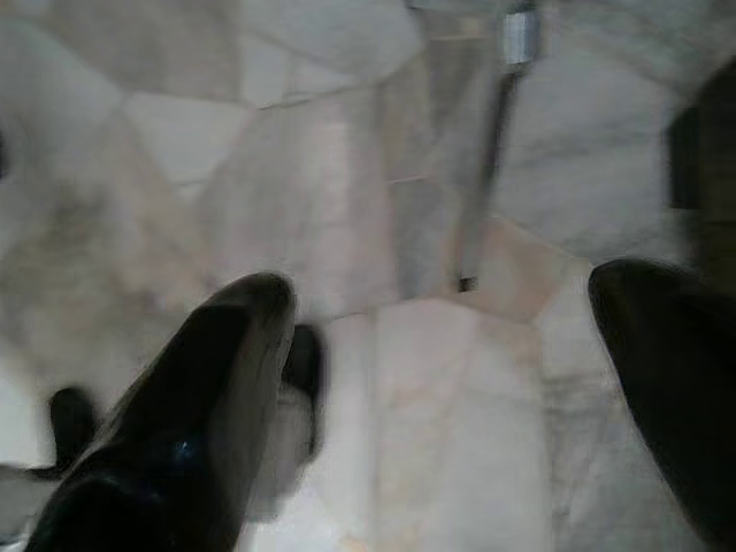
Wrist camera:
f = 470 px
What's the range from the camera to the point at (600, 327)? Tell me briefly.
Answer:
Its depth is about 9.7 centimeters.
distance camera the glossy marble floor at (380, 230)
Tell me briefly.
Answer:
Close to 64.1 centimeters.
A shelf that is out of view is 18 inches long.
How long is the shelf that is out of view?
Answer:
The shelf is 18 inches long.
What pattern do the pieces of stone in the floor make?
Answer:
Irregular, angular patchwork
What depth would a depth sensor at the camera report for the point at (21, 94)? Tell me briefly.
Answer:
The camera is 78.4 centimeters from the point at (21, 94).
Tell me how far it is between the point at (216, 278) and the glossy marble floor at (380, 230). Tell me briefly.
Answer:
Straight line: 23.3 centimeters.
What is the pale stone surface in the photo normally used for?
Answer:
Walking on
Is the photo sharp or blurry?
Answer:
Blurry
